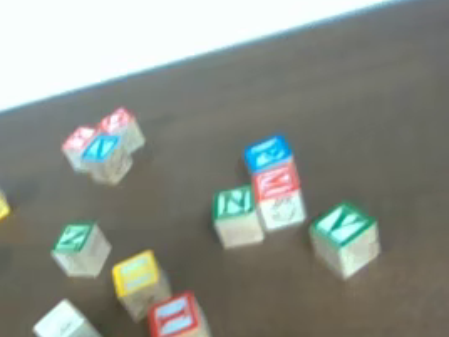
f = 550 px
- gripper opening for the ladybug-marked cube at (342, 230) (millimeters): 42
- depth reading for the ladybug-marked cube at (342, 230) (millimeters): 340
